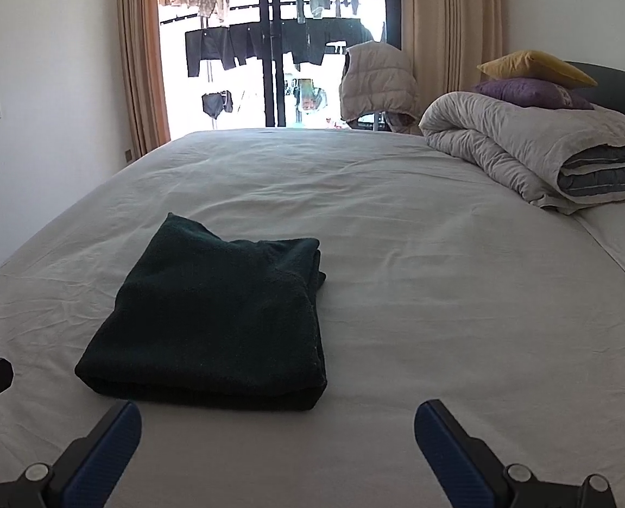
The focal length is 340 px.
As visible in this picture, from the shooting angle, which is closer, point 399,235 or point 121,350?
point 121,350

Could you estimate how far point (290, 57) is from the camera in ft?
9.77

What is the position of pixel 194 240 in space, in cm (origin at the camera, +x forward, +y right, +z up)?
(45.2, -16.7, 2.1)

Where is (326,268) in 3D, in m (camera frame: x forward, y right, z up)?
(0.447, 0.018, -0.019)

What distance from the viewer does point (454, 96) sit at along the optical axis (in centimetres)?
117.7

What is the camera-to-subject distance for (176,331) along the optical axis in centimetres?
30.8

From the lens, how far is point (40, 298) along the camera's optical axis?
378 mm

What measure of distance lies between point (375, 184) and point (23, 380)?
2.540 ft

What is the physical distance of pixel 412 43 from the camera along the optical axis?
1.93 meters

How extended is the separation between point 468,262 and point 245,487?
0.44 metres

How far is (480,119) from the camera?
102.2cm

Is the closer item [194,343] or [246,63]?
[194,343]

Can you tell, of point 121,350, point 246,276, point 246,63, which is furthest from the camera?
point 246,63

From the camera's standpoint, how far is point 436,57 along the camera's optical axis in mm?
1934

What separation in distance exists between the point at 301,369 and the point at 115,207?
589 millimetres

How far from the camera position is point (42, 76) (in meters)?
1.05

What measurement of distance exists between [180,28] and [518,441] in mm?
3978

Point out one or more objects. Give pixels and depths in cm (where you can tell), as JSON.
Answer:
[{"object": "beige vest", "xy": [379, 81], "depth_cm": 194.3}, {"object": "rolled grey duvet", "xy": [542, 146]}, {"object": "yellow pillow", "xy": [537, 67]}]
